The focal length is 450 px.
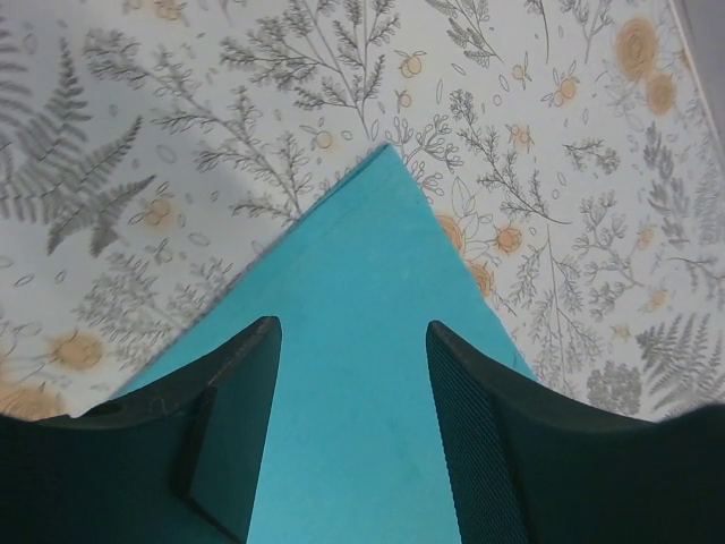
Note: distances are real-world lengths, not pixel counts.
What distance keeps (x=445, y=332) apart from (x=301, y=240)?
5.60 inches

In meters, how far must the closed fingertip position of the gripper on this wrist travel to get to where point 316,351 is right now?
0.12

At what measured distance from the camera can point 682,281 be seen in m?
0.37

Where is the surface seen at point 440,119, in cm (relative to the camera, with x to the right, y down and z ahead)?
(5.2, -9.4, 26.7)

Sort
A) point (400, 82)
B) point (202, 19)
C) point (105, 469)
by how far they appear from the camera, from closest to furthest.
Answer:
point (105, 469) → point (202, 19) → point (400, 82)

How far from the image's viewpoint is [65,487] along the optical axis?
0.05 metres

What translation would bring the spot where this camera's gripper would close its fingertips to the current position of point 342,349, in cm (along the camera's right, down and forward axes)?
(-0.5, 2.6, 12.0)

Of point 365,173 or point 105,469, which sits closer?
point 105,469

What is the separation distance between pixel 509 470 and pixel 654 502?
0.03 m

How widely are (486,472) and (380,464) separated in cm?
23.8

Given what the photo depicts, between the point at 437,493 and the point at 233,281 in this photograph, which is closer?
the point at 233,281

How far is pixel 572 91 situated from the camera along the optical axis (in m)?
0.29

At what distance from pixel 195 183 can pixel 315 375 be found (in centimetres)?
12.9

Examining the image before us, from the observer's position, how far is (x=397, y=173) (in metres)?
0.26

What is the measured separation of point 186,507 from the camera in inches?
2.80

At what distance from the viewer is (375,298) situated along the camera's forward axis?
272mm

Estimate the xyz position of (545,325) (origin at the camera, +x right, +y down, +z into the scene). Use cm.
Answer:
(14.2, 3.7, 32.8)

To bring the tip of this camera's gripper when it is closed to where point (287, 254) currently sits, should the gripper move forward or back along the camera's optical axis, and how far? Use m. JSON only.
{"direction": "forward", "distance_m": 0.101}

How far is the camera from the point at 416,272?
0.916 feet

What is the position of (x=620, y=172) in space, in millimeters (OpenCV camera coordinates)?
(196, -76, 324)

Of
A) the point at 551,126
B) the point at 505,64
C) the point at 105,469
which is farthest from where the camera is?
the point at 551,126

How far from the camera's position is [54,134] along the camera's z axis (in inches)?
7.98

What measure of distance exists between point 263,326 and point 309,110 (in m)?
0.15

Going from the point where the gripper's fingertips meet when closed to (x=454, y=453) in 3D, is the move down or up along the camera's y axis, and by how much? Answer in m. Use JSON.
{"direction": "down", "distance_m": 0.025}

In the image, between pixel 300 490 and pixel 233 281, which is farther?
pixel 300 490

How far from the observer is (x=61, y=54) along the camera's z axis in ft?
0.65

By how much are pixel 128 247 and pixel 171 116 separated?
0.07 metres
